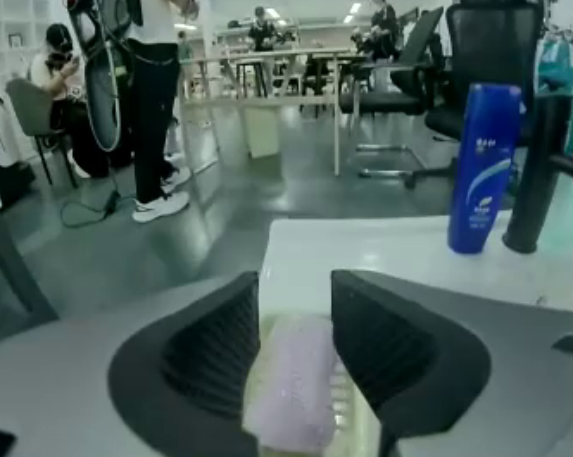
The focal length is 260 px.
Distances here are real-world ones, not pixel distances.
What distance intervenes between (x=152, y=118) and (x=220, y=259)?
66.6 centimetres

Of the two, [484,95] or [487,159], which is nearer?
[484,95]

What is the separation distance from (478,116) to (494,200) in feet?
0.301

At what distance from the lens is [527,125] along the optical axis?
753mm

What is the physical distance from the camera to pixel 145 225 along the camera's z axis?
3.862 feet

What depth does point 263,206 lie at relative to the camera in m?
1.286

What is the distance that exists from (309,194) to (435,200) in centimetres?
63.5

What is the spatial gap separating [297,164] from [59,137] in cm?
156.9

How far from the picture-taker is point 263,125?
1.696m

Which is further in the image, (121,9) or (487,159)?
(121,9)

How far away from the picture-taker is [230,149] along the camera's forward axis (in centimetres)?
200.1

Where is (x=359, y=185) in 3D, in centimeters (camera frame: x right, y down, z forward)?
(40.2, -22.4, 138.4)

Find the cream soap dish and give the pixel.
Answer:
(342,411)

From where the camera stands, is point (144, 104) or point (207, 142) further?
point (207, 142)

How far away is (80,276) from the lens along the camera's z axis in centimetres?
89.6

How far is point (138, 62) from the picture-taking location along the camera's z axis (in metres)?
0.813

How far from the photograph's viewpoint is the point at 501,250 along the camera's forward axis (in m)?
0.265

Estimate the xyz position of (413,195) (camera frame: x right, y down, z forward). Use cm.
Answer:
(63.9, -14.0, 123.9)
